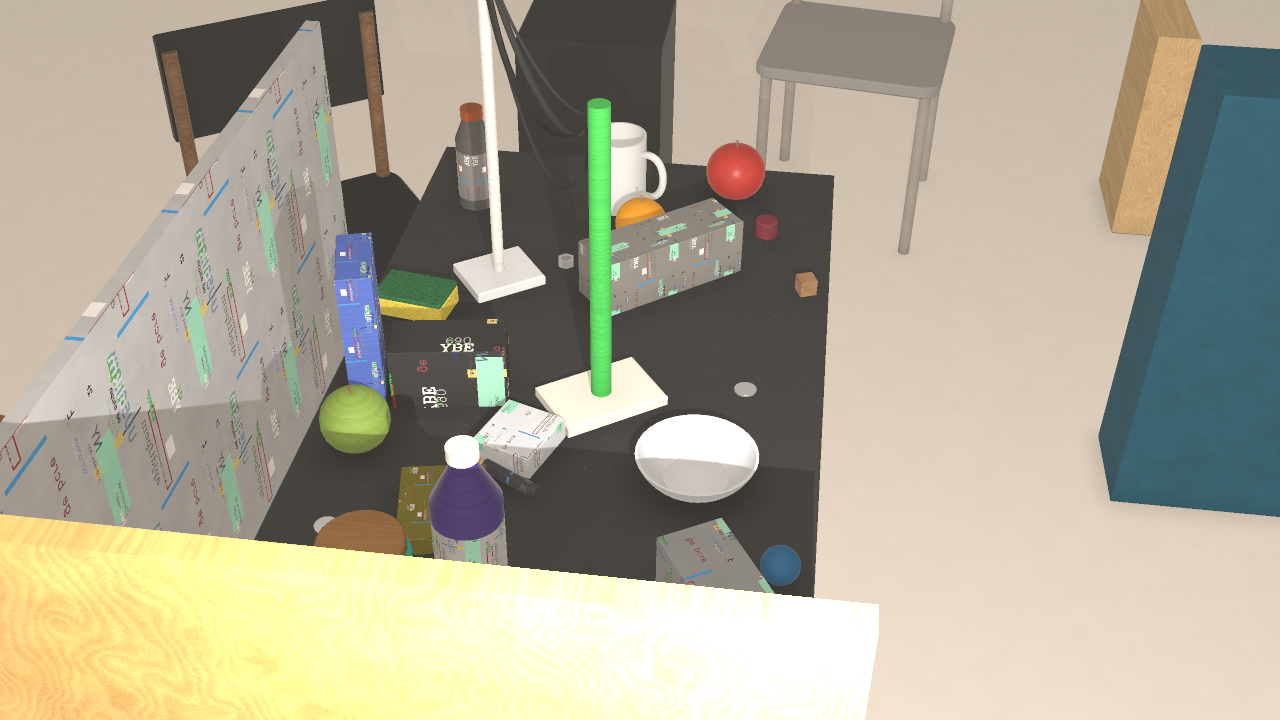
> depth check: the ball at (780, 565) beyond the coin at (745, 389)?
No.
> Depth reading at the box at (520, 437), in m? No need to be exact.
About 1.5 metres from the camera.
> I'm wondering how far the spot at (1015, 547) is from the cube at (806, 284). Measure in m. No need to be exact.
About 1.2 metres.
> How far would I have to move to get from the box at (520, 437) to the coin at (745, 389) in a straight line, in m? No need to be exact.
My estimate is 0.3 metres.
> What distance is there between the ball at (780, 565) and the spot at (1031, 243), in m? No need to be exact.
I'd say 2.5 metres.
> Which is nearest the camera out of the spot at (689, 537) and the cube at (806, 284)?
The closer one is the spot at (689, 537).
